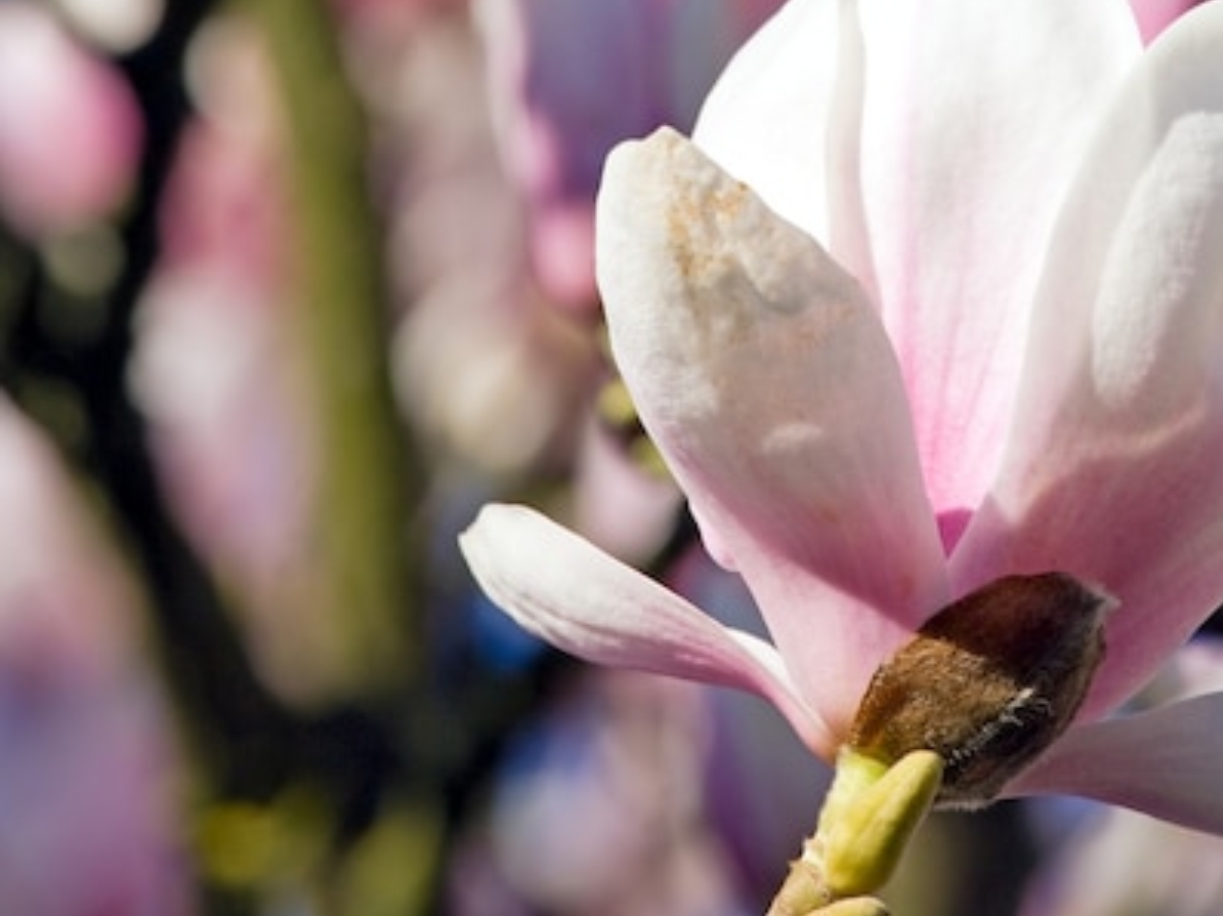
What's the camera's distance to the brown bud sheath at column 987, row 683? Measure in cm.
40 centimeters.
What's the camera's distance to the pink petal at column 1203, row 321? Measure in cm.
40 centimeters.
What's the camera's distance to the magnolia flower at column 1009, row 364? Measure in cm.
41 centimeters.
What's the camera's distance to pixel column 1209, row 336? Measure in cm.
40 centimeters.
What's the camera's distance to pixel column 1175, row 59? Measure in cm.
40 centimeters.
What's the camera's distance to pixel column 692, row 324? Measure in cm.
40 centimeters.
